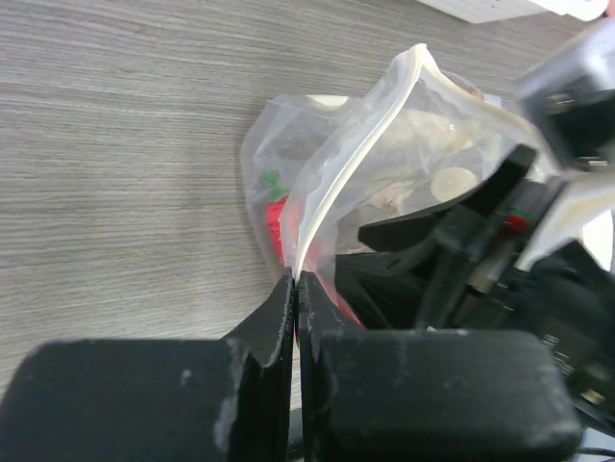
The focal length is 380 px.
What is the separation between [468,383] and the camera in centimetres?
3.2

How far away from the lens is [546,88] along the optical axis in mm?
113

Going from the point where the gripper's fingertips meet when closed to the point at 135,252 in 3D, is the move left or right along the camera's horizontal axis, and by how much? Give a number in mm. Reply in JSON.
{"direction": "left", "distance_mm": 106}

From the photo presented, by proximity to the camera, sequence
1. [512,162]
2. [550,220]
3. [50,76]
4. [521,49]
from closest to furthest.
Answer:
[550,220] → [512,162] → [50,76] → [521,49]

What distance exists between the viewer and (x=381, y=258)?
19.3 cm

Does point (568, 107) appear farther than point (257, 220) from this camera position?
No

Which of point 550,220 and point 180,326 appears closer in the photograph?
point 550,220

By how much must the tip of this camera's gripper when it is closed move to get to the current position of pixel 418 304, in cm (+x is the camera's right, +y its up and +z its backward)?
(5.5, -1.5, -2.8)

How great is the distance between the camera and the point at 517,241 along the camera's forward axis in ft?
0.465

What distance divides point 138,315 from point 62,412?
0.231 metres

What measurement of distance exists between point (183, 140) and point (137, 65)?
52 mm

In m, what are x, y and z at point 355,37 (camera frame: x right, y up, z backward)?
(0.039, 0.164, -0.315)

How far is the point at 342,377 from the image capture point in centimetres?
3.3

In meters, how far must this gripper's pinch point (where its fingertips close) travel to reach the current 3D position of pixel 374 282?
0.058

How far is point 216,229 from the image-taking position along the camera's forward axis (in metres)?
0.263

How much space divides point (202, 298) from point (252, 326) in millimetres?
181

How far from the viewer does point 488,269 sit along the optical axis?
0.450ft

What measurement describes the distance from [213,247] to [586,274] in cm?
21.0

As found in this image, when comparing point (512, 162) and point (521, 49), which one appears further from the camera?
point (521, 49)

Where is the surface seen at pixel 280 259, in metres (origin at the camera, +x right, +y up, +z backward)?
(-0.021, -0.020, -0.286)

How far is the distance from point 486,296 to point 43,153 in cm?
24.1

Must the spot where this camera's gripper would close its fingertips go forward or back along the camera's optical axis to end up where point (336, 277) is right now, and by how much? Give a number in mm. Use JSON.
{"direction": "forward", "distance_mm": 70}

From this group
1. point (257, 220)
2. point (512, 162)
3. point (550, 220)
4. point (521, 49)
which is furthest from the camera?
point (521, 49)

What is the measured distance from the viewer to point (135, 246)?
0.238 m

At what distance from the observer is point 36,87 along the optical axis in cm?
21.1

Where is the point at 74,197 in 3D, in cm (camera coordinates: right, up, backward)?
(-13.8, 2.1, -22.1)

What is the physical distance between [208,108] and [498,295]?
0.212 metres
